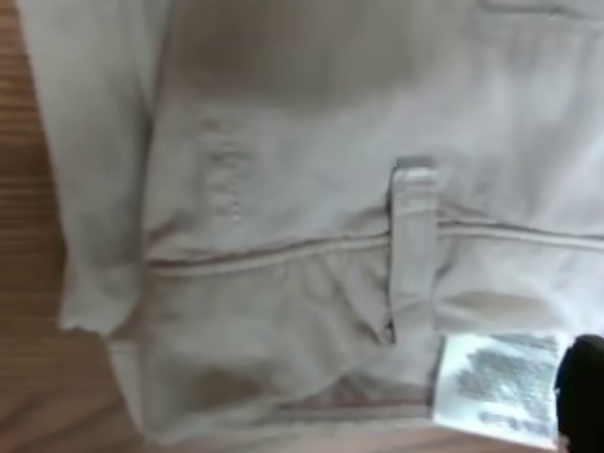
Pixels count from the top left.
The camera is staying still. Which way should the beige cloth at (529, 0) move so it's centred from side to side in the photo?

left

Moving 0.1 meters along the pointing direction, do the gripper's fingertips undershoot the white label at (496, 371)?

No

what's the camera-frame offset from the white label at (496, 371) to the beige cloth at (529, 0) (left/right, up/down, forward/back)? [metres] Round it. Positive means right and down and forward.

(0.01, -0.10, -0.01)

